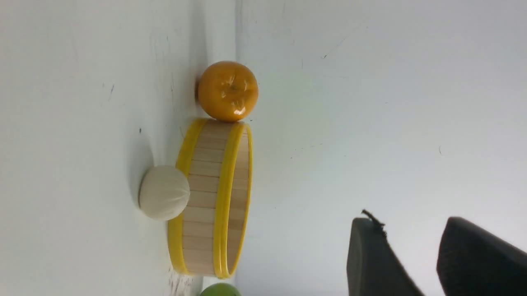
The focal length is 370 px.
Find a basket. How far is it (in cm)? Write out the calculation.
Location: (215, 158)
Edges: (200, 274), (221, 122)
Apparent size = sqrt((221 - 200)^2 + (274 - 122)^2) = 153 px
Physical size ≈ 19.4 cm
Depth = focal length * physical size / apparent size = 370 * 19.4 / 153 = 46.9 cm
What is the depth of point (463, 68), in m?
0.734
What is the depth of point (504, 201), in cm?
86.9
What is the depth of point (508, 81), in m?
0.742
